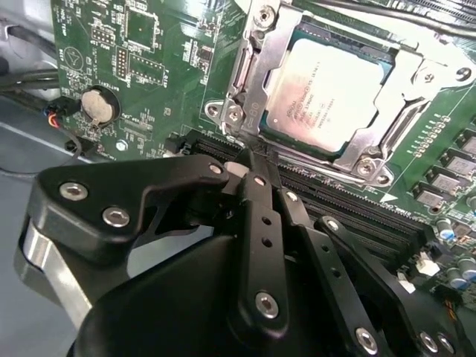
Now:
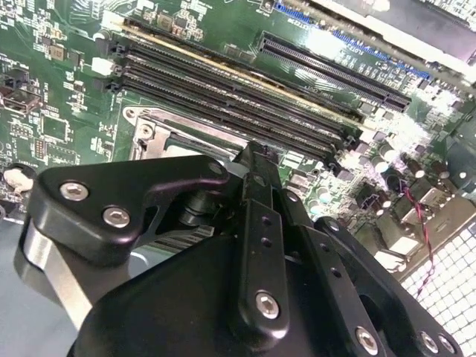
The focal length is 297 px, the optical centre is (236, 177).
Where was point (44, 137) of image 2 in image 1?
[127, 45]
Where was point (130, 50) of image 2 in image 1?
out of view
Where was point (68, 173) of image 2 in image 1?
on the gripper
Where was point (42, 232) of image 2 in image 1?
on the gripper
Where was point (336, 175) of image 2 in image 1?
out of view
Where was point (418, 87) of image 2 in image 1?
out of view
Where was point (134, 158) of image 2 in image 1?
[242, 66]
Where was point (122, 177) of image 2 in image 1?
on the gripper
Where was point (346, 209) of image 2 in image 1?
out of view
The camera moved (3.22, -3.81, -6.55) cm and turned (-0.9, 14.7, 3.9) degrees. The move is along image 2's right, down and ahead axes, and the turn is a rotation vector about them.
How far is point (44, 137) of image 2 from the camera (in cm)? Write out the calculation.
Same point in image 1: (127, 45)
Lens distortion: small
Without the rotation = (127, 45) rotated by (0.9, -14.7, -3.9) degrees = (17, 31)
Parallax in y = 31 − 137 = -106 px
Pixels from centre = 31 − 177 = -146 px
Depth = (focal length × move down − pixels from centre × move ahead) / parallax = (297 × (-3.81) − (-146) × (-6.55)) / (-106) = (-1131.57 − 956.3) / (-106) = -2087.87 / (-106) = 19.7 cm
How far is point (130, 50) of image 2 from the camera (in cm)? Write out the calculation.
Same point in image 1: out of view, so can't triangulate
Depth by eye ≈ 15.6 cm
